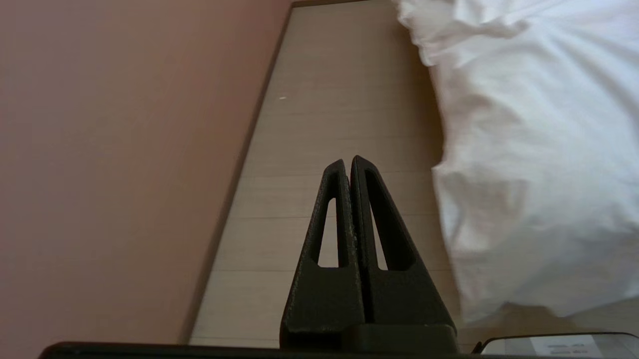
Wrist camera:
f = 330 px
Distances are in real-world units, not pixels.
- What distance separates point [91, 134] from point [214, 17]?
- Around 0.706 meters.
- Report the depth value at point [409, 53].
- About 1.760 meters from the camera.
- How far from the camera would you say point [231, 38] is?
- About 1.239 meters.
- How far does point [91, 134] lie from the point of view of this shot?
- Somewhere near 0.583 meters.
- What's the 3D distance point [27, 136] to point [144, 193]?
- Somewhere around 0.272 meters.
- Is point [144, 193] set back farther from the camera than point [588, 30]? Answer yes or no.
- Yes
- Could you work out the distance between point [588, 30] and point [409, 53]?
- About 1.379 meters, straight-line.
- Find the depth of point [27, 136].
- I'd say 0.471 meters.
